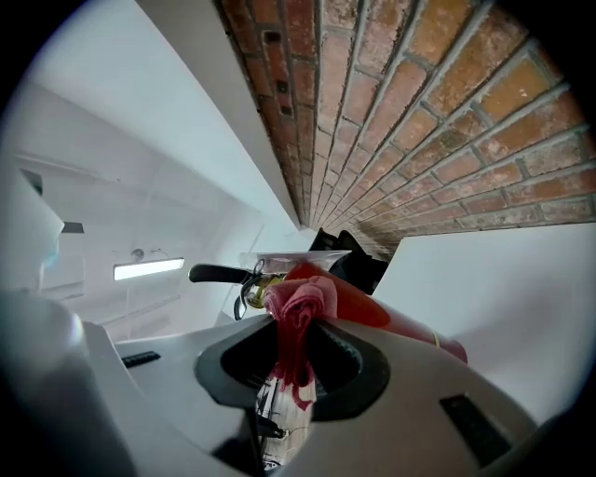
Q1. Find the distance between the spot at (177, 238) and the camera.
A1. 2253 mm

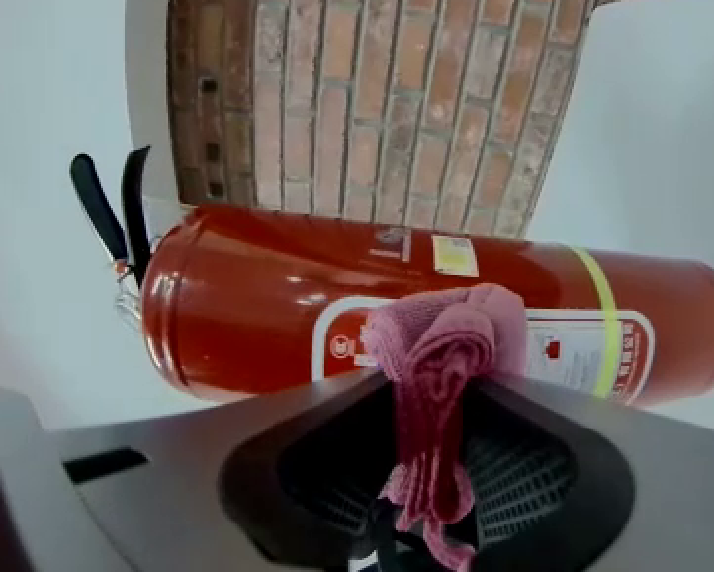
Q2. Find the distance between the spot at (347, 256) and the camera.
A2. 153 mm

